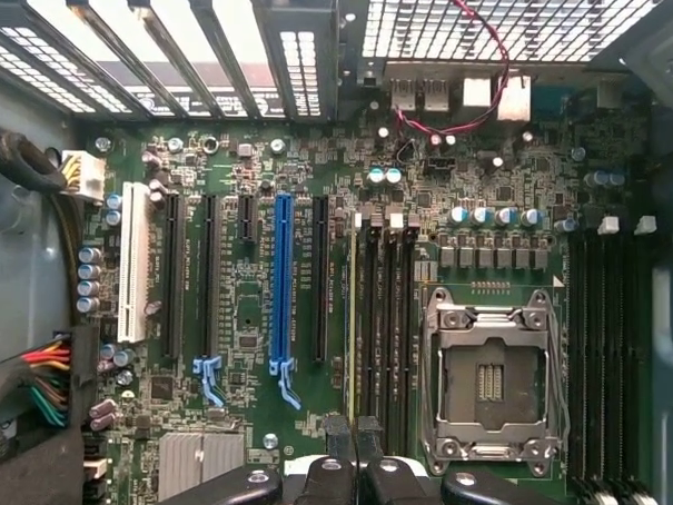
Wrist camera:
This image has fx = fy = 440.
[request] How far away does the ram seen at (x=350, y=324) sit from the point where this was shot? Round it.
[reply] 9 inches
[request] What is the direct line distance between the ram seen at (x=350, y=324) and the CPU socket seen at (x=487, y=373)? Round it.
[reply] 3 inches
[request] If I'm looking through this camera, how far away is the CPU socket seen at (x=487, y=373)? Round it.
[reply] 9 inches
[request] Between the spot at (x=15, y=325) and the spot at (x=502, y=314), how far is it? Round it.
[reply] 10 inches
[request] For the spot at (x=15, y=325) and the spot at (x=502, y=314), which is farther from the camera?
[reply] the spot at (x=502, y=314)
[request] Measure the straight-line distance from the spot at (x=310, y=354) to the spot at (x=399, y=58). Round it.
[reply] 6 inches
